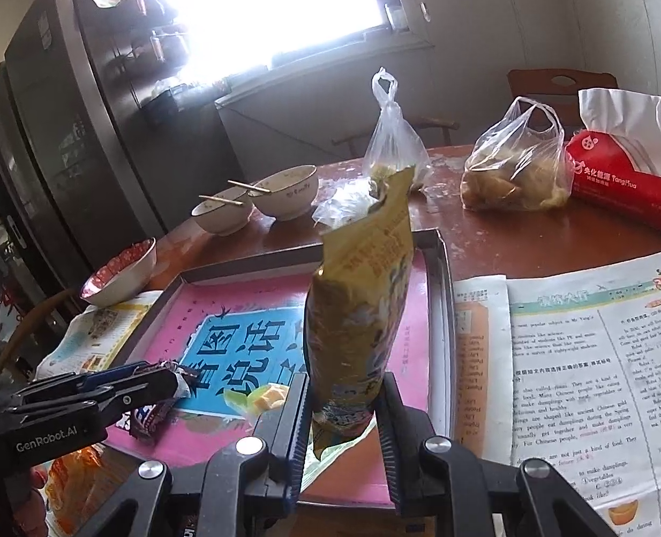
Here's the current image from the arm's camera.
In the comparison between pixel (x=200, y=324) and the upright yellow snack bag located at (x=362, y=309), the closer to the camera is the upright yellow snack bag located at (x=362, y=309).
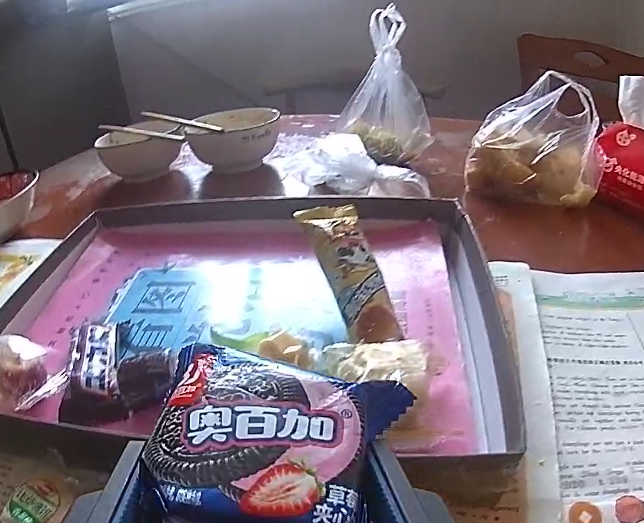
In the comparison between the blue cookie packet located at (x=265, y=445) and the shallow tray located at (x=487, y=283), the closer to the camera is the blue cookie packet.
